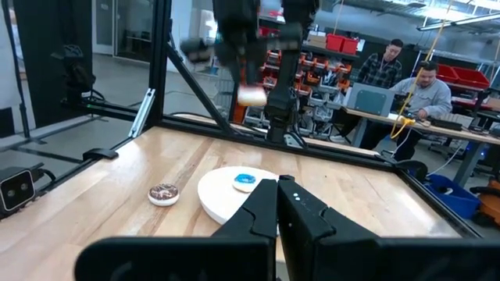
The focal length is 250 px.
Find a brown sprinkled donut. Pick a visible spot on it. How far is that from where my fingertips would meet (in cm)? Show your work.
Where the fingertips would meet: pixel (276, 185), depth ~ 10.9 cm
Brown sprinkled donut: pixel (164, 191), depth ~ 40.9 cm
Forward = object depth - fingertip depth = 40.9 - 10.9 = 30.0 cm
Right of the fingertips ~ -15.1 cm
Down from the fingertips ~ 6.1 cm
Distance = sqrt(forward**2 + right**2 + down**2) = sqrt(30.0**2 + (-15.1)**2 + 6.1**2) = 34.1 cm
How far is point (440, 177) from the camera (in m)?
2.252
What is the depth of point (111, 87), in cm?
323.0
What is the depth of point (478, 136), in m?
1.995
